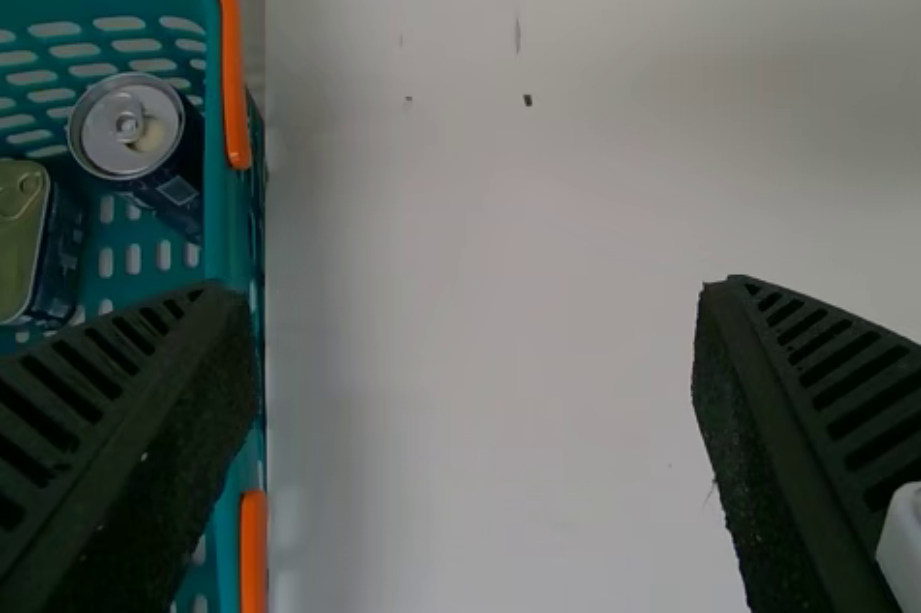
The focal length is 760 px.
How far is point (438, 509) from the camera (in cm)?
31.9
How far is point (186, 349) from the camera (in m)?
0.099
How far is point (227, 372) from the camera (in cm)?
10.7
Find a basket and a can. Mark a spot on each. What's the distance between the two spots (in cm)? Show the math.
Basket: pixel (16, 22), depth: about 37.5 cm
Can: pixel (132, 128), depth: about 35.0 cm
Offset across the image: about 9.2 cm
Depth offset = 37.5 - 35.0 = 2.5 cm
Straight-line distance = sqrt(offset across the image^2 + depth offset^2) = sqrt(9.2^2 + 2.5^2) = 9.5 cm
